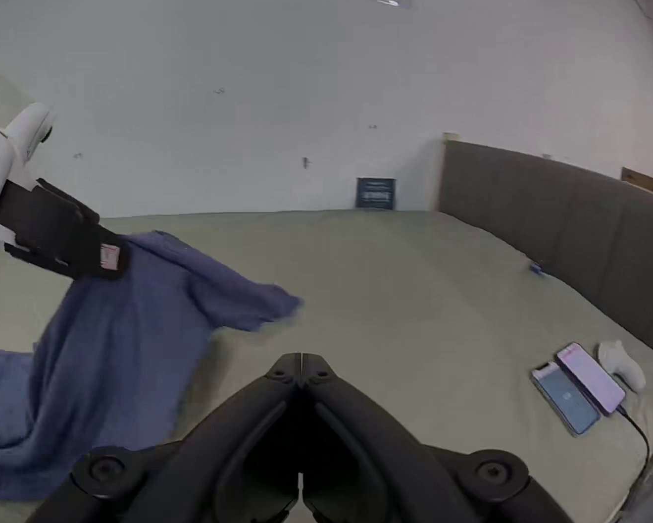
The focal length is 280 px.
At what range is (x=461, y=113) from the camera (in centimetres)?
109.4

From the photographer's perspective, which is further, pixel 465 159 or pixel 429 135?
pixel 429 135

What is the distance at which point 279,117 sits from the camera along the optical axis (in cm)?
95.8

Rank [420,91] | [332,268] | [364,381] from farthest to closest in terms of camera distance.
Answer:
[420,91], [332,268], [364,381]

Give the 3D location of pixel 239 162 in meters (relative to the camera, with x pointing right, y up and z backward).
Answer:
(-0.334, 0.377, -1.001)

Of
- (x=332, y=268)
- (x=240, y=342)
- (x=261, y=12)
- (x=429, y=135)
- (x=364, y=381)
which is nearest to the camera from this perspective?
(x=364, y=381)

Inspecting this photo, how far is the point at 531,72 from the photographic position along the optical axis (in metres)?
1.05

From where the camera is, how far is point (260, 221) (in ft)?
3.07

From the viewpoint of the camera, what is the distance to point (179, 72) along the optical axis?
788 millimetres

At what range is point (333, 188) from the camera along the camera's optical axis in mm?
1132

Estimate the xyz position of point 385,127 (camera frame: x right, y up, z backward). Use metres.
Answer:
(0.252, 0.548, -1.060)

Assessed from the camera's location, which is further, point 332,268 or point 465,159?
point 465,159

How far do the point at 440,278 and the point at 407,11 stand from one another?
3.635 ft

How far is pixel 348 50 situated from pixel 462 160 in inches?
24.39

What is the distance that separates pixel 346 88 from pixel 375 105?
0.14 meters

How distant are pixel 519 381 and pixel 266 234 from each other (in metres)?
0.73

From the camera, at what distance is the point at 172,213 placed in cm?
101.7

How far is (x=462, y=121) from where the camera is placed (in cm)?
111.3

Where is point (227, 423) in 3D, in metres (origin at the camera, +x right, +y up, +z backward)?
(-0.026, -0.045, -0.066)

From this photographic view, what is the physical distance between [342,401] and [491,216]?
0.94 m

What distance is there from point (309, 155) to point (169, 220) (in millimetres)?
597

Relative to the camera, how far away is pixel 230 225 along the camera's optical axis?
890 millimetres

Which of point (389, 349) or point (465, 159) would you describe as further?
point (465, 159)
